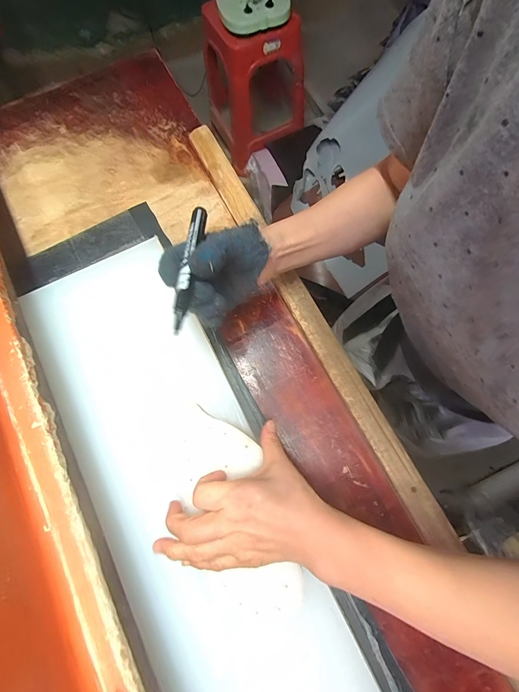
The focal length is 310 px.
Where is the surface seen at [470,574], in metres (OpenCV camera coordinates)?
(0.145, 0.157, 0.209)

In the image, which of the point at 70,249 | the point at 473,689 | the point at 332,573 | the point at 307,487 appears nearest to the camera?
the point at 332,573

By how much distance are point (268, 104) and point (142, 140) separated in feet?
3.54

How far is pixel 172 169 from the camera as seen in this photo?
49.0cm

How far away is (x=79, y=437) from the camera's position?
437 mm

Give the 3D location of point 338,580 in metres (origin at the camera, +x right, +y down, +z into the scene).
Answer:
(0.060, 0.177, 0.231)

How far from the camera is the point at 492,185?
0.19 meters

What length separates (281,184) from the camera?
1.29 metres

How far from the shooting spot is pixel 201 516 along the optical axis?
0.27m

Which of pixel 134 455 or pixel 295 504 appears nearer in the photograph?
pixel 295 504

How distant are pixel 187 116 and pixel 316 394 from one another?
487 millimetres

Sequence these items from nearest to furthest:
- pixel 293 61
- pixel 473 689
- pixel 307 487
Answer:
pixel 307 487
pixel 473 689
pixel 293 61

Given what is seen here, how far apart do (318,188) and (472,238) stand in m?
1.07

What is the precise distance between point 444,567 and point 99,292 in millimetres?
457

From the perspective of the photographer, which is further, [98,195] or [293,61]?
[293,61]

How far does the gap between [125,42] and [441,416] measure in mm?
2363

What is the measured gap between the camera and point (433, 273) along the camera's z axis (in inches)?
9.65

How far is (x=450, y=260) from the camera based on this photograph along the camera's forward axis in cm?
23.0

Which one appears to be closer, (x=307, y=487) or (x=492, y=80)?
(x=492, y=80)

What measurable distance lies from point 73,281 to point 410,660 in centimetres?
58.3

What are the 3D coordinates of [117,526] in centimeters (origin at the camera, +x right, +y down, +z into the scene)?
(-18.4, 23.7, 40.6)

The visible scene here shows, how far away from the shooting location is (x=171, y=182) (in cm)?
48.2

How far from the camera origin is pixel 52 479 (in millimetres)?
263
